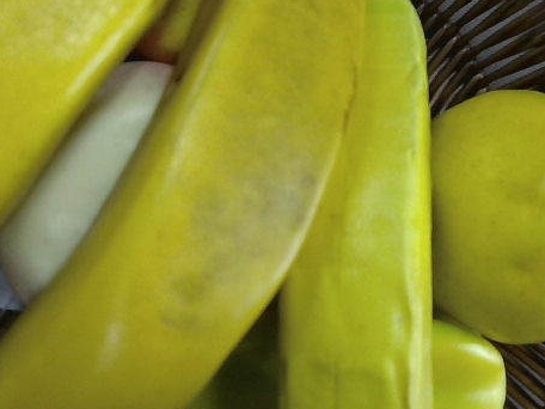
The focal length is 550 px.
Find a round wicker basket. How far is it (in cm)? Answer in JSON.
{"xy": [518, 7], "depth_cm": 19.2}
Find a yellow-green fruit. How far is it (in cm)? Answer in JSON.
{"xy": [534, 245], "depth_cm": 14.1}
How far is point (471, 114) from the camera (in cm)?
16.7
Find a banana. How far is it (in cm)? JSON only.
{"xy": [356, 297], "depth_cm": 11.5}
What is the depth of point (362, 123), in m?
0.125
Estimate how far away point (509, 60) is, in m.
0.204
